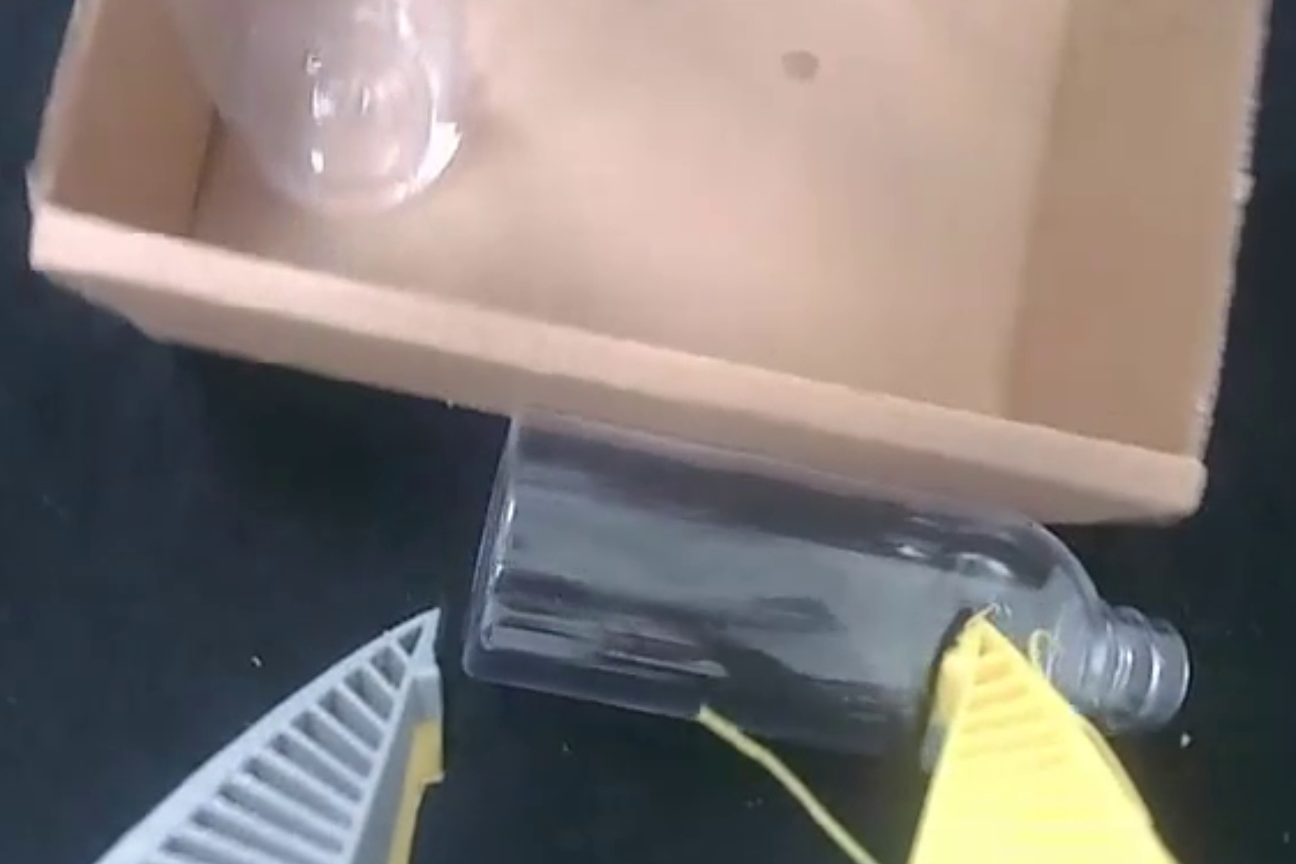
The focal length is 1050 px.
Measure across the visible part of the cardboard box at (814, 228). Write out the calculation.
Actual span ≈ 16.2 cm
Edge pixels: (33, 228), (1237, 228)
Apparent span = 1237 - 33 = 1204 px
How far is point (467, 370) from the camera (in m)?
0.14
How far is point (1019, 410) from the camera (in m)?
0.19
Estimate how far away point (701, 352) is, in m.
0.19
